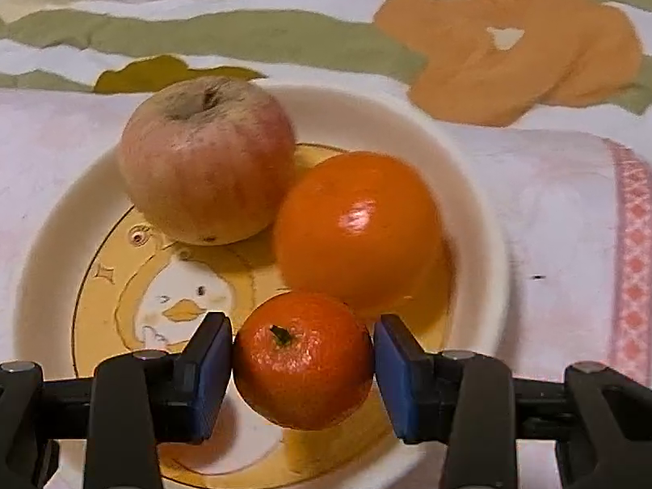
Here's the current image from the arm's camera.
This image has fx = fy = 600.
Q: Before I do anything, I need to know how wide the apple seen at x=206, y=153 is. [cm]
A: Maybe 7.1 cm.
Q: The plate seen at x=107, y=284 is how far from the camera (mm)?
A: Close to 262 mm.
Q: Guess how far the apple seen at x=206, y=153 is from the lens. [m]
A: That's 0.219 m.
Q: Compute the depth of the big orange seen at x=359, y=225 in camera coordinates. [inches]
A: It's 7.8 in away.
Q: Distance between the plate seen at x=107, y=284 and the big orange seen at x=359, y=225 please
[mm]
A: Close to 128 mm.
